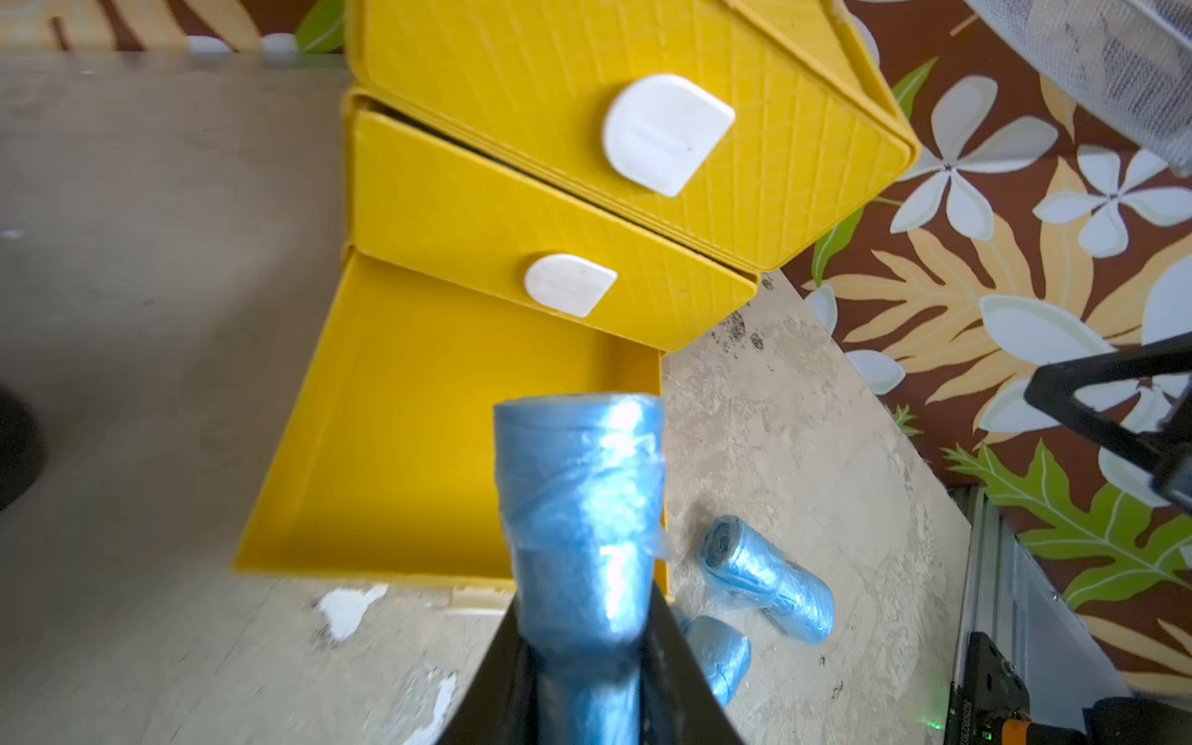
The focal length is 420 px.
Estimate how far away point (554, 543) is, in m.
0.069
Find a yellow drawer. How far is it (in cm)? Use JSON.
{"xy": [511, 73], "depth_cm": 12.6}
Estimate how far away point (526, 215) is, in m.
0.169
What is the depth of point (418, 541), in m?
0.220
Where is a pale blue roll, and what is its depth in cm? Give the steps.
Position in the image: (742, 562)
Opposite edges: (706, 534), (831, 630)
Size in pixels = sqrt((831 - 706)^2 + (630 - 534)^2) = 158 px
Actual size: about 10.7 cm
Distance = focal length * actual size / size in pixels = 420 * 10.7 / 158 = 28.4 cm
